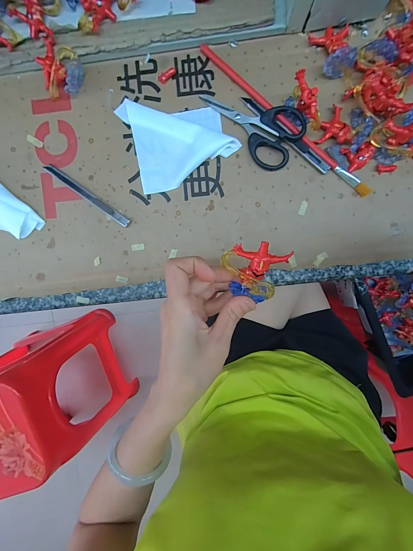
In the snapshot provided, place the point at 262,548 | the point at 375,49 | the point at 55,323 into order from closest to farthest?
the point at 262,548 → the point at 375,49 → the point at 55,323

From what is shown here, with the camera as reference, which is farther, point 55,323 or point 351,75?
point 55,323

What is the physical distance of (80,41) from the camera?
0.30 m

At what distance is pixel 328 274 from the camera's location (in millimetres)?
325

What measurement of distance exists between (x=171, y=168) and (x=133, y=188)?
5.4 centimetres

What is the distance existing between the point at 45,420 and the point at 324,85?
0.92 metres

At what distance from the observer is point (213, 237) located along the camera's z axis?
1.036ft

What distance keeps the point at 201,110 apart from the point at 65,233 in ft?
0.75

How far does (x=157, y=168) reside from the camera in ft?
1.03

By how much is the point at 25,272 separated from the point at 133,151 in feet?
0.68

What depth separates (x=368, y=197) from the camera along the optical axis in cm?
30.8

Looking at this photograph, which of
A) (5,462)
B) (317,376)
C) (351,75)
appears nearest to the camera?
(351,75)

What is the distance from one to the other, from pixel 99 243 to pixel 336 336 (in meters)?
0.44

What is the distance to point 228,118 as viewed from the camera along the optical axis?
1.012 ft

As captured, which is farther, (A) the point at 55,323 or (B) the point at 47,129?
(A) the point at 55,323

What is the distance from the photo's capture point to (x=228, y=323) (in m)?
0.21

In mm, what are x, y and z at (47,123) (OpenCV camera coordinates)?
(-199, -190, 317)

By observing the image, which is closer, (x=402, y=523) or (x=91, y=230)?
(x=402, y=523)

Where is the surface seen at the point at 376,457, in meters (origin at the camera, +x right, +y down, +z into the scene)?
(0.218, 0.233, 0.324)

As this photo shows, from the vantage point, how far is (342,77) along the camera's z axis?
0.30 metres

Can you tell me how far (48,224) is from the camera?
0.32 m

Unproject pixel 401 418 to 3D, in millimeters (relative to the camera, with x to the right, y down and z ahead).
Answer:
(500, 365, 650)

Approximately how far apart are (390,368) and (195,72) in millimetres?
601
